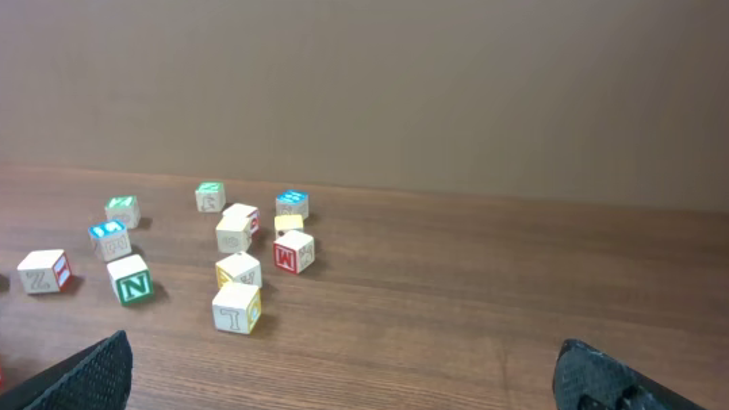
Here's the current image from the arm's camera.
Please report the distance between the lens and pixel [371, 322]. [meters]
0.385 m

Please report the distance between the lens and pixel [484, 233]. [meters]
0.533 m

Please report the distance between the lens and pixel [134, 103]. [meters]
0.637 m

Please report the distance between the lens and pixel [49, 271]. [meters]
0.394 m

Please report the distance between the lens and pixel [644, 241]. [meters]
0.529 m

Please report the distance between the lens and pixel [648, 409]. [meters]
0.069 m

